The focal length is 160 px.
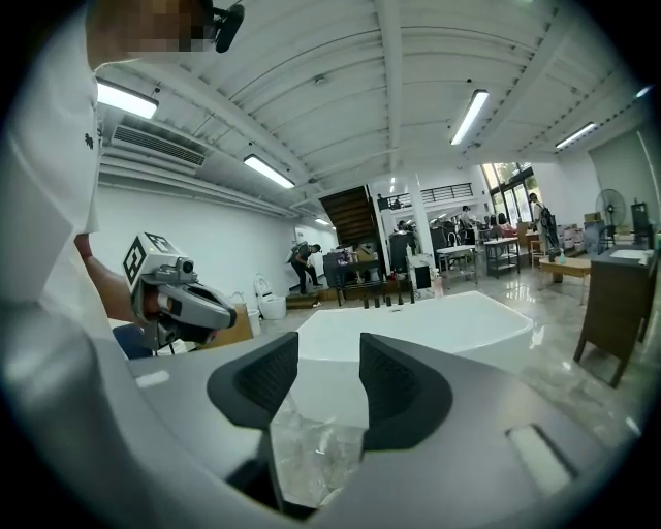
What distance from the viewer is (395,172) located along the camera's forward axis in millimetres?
3166

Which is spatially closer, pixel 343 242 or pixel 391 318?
pixel 391 318

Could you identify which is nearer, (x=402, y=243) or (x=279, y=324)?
(x=279, y=324)

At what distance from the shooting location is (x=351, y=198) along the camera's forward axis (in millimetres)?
4233

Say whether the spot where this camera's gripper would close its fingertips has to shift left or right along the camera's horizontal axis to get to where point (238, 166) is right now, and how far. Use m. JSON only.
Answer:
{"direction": "left", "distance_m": 1.574}

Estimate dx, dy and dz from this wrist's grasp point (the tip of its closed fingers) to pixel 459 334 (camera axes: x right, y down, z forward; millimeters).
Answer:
(718, 354, 554)

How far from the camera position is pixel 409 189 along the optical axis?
3079 millimetres

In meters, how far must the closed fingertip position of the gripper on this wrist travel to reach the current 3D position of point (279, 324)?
3.070

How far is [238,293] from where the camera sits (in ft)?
8.494

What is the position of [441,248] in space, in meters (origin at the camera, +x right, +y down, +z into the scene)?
(2.637, -0.265, 3.198)

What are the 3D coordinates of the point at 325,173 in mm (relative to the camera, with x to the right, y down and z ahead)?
(-67, -1898, 3163)

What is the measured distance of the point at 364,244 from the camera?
177.63 inches

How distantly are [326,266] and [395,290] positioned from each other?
5.694 feet

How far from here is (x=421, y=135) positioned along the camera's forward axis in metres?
2.119

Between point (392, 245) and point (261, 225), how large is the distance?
10.827 ft

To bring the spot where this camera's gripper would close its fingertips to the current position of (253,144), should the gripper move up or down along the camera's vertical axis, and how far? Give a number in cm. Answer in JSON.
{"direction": "up", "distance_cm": 174.6}

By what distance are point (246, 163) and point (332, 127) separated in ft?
4.344

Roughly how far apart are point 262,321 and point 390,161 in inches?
167.56

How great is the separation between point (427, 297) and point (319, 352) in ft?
8.866

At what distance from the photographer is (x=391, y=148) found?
2260mm

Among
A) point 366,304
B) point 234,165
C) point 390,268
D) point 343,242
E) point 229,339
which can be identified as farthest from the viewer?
point 343,242

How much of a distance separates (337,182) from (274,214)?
1973 millimetres

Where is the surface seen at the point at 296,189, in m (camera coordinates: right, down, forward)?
(-0.796, -1.748, 3.659)

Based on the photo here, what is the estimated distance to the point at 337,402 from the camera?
73.6 cm

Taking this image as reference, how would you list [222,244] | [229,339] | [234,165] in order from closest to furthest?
[229,339] < [234,165] < [222,244]

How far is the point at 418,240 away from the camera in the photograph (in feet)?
11.219
